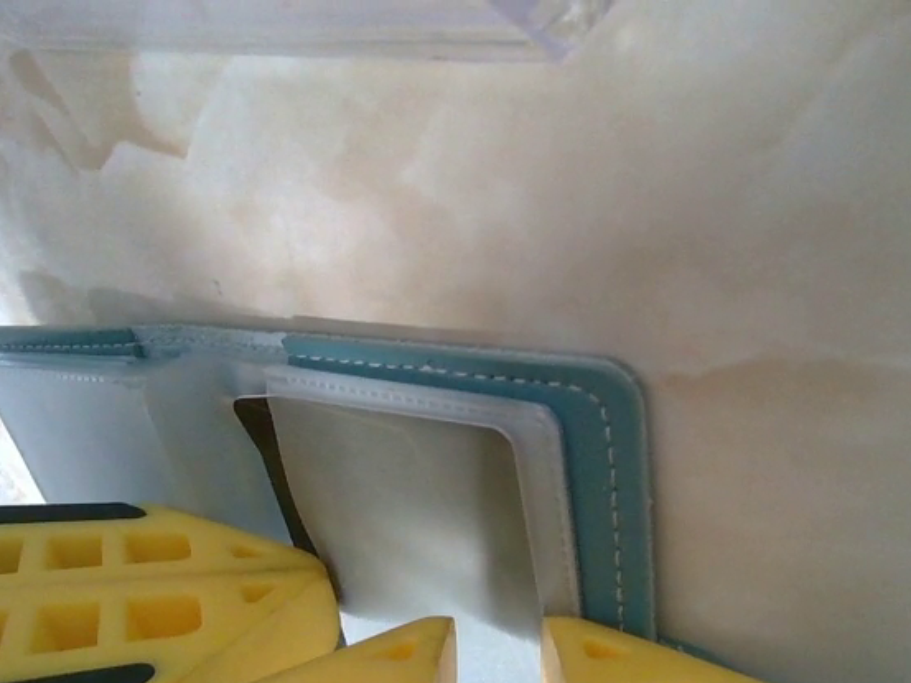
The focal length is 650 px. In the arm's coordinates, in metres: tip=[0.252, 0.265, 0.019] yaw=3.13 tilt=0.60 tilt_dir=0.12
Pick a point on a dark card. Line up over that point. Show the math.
Dark card: pixel (279, 484)
Where the gripper would land: (516, 629)
Error right in the image ~ -0.051 m
Error up in the image ~ 0.004 m
Image right, in the arm's axes = (cos(yaw), sin(yaw)) = (cos(3.13), sin(3.13)) = (-1.000, 0.012)
Image up, in the arm's axes = (-sin(yaw), cos(yaw)) = (-0.012, -1.000)
Move = error right * image right + error up * image up = -0.051 * (-1.000, 0.012) + 0.004 * (-0.012, -1.000) = (0.051, -0.005) m
Target = tip + move = (0.252, 0.265) + (0.051, -0.005) = (0.303, 0.260) m
Distance to move = sqrt(0.051**2 + (-0.005)**2) = 0.051 m
Lined up to begin with (within 0.02 m)? 0.051 >= 0.02, so no
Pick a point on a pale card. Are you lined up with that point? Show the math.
Pale card: pixel (407, 512)
Where the gripper would land: (516, 629)
Error right in the image ~ -0.019 m
Error up in the image ~ 0.014 m
Image right, in the arm's axes = (cos(yaw), sin(yaw)) = (cos(3.13), sin(3.13)) = (-1.000, 0.012)
Image up, in the arm's axes = (-sin(yaw), cos(yaw)) = (-0.012, -1.000)
Move = error right * image right + error up * image up = -0.019 * (-1.000, 0.012) + 0.014 * (-0.012, -1.000) = (0.019, -0.014) m
Target = tip + move = (0.252, 0.265) + (0.019, -0.014) = (0.271, 0.251) m
Distance to move = sqrt(0.019**2 + (-0.014)**2) = 0.024 m
Lined up (within 0.02 m)? 0.024 >= 0.02, so no
